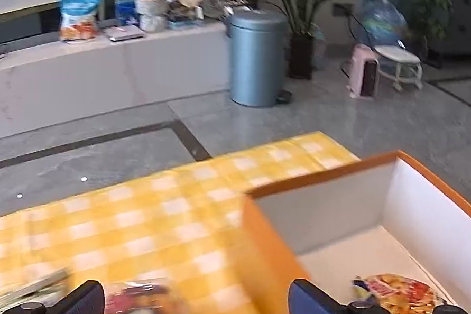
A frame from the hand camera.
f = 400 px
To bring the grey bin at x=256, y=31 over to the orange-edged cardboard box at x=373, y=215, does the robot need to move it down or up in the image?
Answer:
down
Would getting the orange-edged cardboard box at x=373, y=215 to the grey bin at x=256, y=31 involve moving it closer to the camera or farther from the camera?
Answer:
farther
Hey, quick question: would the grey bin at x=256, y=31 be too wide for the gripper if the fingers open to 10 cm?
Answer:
Yes.
